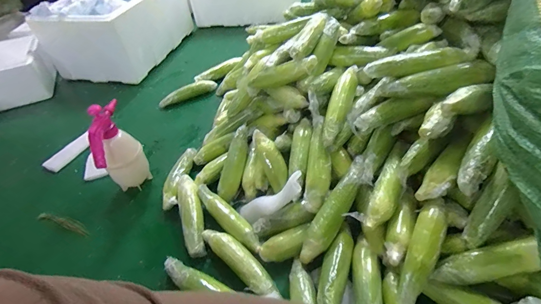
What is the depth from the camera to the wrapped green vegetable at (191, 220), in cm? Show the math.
Edges: (184, 174), (199, 257)
True span across the view ≈ 21.9 cm
Span in the image = √((199 - 184)² + (257 - 174)²) = 84 px
Focal length ≈ 320 px
Distance = focal length × true span / span in the image = 320 × 21.9 / 84 = 83.4 cm
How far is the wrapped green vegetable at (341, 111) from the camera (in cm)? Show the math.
Edges: (353, 65), (325, 147)
True span across the view ≈ 22.3 cm
Span in the image = √((353 - 325)² + (147 - 65)²) = 87 px
Distance = focal length × true span / span in the image = 320 × 22.3 / 87 = 82.0 cm
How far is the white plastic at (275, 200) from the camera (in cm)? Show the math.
Edges: (240, 214), (301, 174)
True span across the view ≈ 18.0 cm
Span in the image = √((301 - 240)² + (214 - 174)²) = 73 px
Distance = focal length × true span / span in the image = 320 × 18.0 / 73 = 78.9 cm
